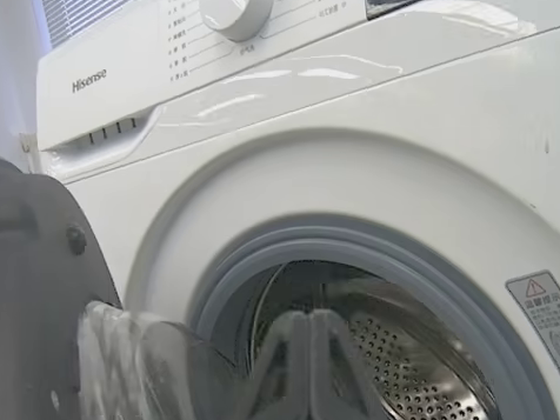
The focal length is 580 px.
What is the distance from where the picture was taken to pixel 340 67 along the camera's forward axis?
1.161 ft

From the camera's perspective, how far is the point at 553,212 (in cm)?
28.5

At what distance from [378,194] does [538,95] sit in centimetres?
11.2

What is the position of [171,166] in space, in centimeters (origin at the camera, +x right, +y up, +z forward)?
(-8.4, 3.3, 45.0)

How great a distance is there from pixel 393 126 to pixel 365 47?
51 millimetres

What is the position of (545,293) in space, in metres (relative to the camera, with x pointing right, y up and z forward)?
(0.144, -0.045, 0.308)

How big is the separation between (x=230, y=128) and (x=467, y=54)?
6.91 inches

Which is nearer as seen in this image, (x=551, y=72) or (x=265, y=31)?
(x=551, y=72)

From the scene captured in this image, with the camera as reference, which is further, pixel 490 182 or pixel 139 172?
pixel 139 172

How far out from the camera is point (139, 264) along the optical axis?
495mm

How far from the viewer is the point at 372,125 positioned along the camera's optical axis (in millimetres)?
340

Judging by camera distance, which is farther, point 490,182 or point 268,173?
point 268,173

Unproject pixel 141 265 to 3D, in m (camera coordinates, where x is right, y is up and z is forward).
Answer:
(-0.119, -0.048, 0.497)

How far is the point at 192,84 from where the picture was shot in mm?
438

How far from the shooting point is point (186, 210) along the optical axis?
1.539ft

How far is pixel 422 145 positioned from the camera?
0.32 meters

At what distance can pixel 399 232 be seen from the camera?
1.164 ft

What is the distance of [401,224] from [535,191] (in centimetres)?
8.6

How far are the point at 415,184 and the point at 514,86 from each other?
80mm

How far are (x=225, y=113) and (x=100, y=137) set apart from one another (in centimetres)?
16.9

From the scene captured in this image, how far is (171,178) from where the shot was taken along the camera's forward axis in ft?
1.48
